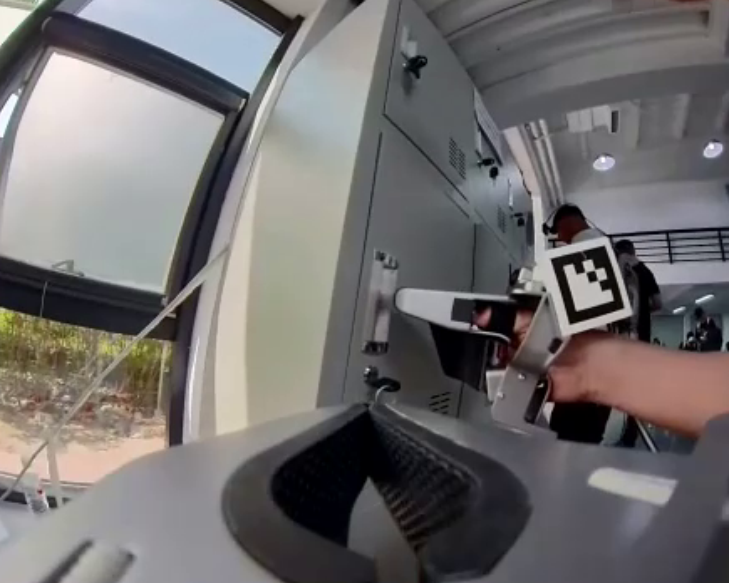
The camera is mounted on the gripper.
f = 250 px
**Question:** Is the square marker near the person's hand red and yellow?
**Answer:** No, the square marker is black and white.

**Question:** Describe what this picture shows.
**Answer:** A wide-angle view past a gripper shows a person's arm with a hand-held device bearing a square marker, in front of grey metal lockers beside a window, with people standing in the background.

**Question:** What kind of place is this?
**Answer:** It is a large indoor room with grey metal lockers next to a window.

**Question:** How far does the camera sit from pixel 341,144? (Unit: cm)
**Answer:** around 26.7 cm

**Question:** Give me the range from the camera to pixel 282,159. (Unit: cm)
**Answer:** around 40.3 cm

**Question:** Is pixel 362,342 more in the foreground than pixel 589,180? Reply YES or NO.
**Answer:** YES

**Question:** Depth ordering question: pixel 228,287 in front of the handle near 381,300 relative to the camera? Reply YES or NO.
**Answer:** NO

